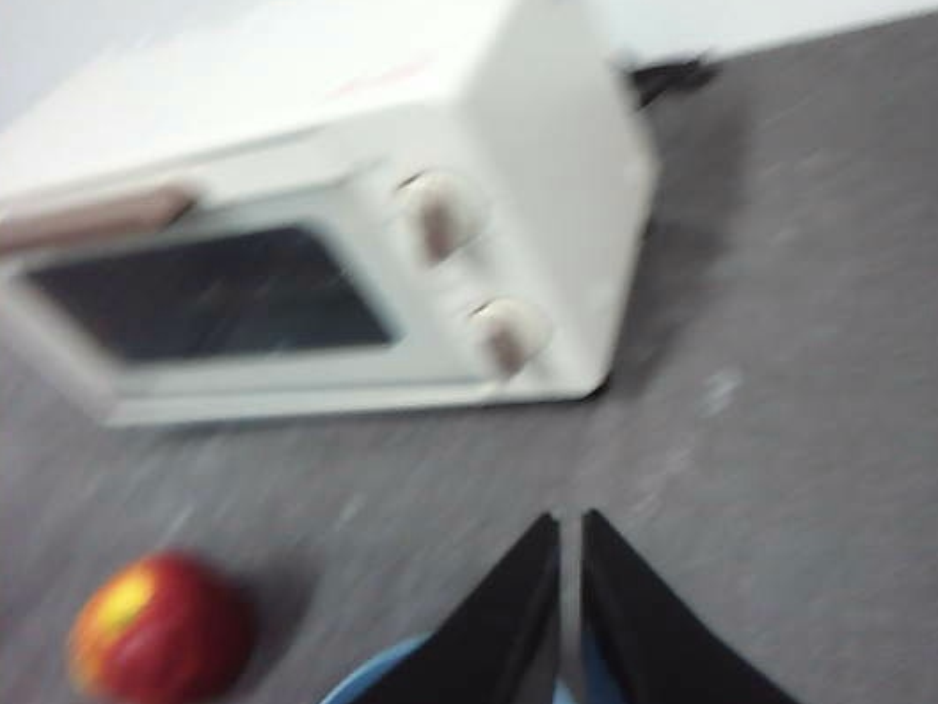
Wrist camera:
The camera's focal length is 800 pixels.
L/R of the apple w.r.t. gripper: left
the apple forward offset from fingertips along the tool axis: 7 inches
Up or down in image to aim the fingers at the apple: down
